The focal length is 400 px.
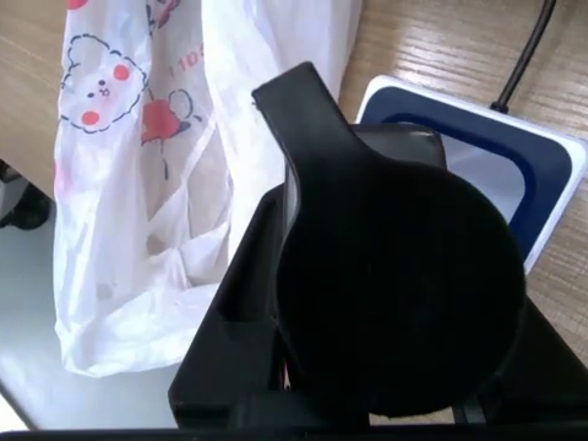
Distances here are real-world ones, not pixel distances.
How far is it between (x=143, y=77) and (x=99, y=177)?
0.281 feet

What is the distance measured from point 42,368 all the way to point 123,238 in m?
1.893

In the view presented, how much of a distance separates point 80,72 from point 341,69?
0.649 ft

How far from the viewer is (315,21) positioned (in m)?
0.198

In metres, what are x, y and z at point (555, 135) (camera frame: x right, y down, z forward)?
(0.091, -0.030, 0.134)

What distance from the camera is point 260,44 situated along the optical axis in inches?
7.48

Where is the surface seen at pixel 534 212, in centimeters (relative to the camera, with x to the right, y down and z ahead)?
(8.7, -0.3, 14.0)

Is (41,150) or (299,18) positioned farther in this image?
(41,150)

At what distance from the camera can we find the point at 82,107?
0.294m

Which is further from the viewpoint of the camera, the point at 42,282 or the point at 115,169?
the point at 42,282

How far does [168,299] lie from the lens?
24.9cm

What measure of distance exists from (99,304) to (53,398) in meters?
1.854

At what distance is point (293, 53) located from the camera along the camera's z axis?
7.75 inches

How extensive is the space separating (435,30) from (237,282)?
19.9 centimetres

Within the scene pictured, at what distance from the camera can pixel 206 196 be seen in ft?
1.013

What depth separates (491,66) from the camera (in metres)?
0.204

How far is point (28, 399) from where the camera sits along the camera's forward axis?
5.998 ft

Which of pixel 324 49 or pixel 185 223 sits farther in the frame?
pixel 185 223

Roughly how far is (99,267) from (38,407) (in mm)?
1964

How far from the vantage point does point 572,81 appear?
185 millimetres

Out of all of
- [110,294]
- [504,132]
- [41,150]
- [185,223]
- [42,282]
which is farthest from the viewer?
[42,282]

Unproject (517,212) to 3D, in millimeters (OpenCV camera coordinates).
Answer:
(83, -3, 143)

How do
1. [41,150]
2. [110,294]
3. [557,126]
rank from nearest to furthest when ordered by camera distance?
[557,126]
[110,294]
[41,150]
